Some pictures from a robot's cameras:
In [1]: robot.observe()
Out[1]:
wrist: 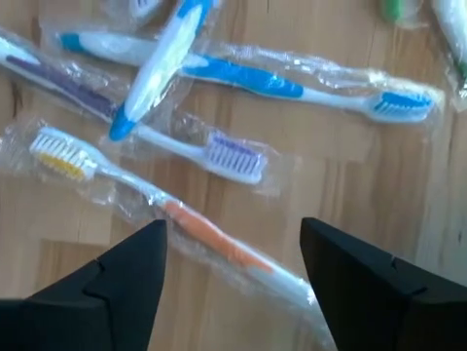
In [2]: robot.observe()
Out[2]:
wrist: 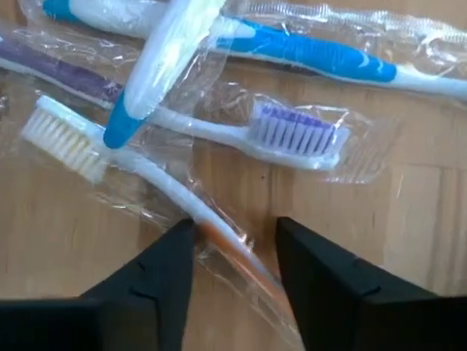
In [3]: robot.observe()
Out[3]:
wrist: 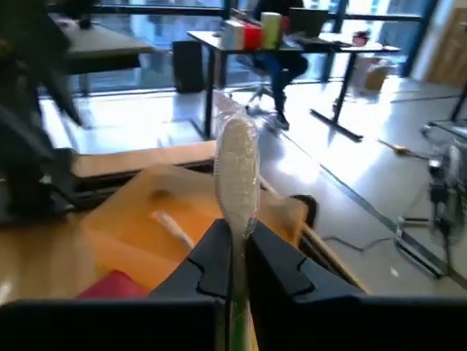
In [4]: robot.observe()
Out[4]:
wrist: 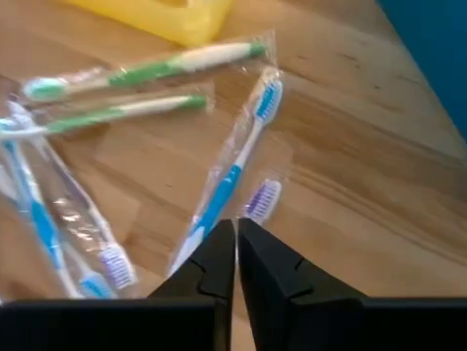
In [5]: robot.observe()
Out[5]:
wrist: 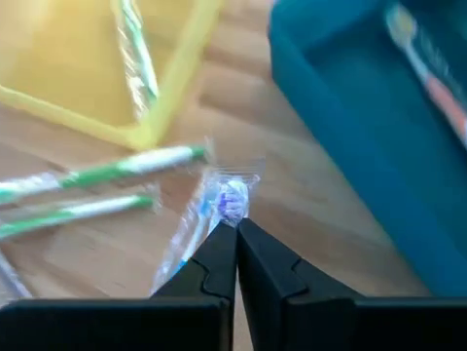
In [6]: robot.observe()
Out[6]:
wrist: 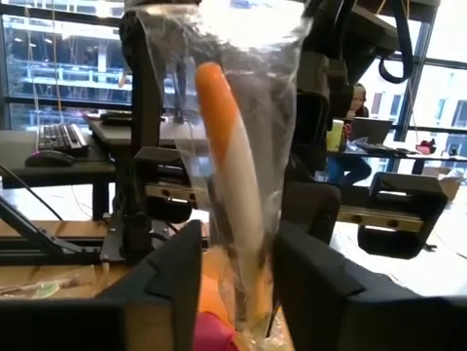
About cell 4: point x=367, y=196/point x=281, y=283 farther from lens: Point x=367, y=196
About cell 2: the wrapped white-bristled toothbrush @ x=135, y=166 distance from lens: 3.5 in
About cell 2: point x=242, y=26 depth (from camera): 3.4 in
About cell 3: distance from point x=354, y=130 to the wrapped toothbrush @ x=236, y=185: 137.0 in
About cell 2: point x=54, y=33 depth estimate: 3.3 in
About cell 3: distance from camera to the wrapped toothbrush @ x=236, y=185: 3.9 in
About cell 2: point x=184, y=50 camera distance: 3.3 in
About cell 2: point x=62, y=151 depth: 3.4 in
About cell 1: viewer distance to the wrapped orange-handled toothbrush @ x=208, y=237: 5.9 in
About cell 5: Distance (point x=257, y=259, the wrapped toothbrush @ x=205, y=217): 6.6 in
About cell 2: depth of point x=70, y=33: 3.4 in
